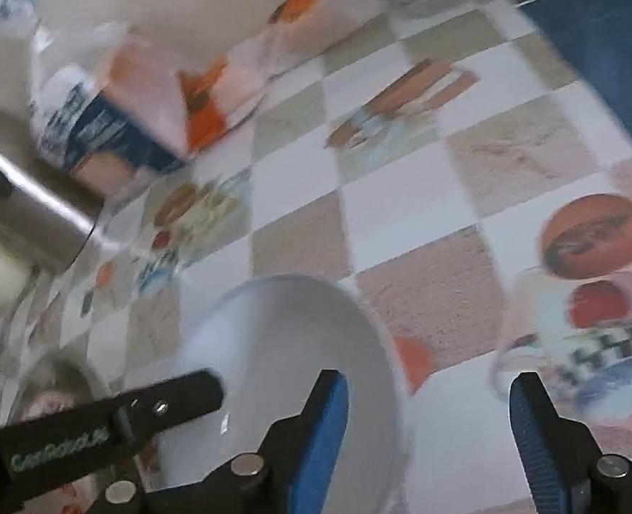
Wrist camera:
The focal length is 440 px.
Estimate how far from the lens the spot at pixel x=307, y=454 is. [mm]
It's 84 mm away.
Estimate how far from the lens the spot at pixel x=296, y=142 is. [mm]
It's 304 mm away.
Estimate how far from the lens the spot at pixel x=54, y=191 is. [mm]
It's 424 mm away.
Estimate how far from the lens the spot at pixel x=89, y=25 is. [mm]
It's 394 mm away.
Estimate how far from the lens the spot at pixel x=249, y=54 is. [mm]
It's 346 mm away.
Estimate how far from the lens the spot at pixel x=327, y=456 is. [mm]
It's 93 mm away.
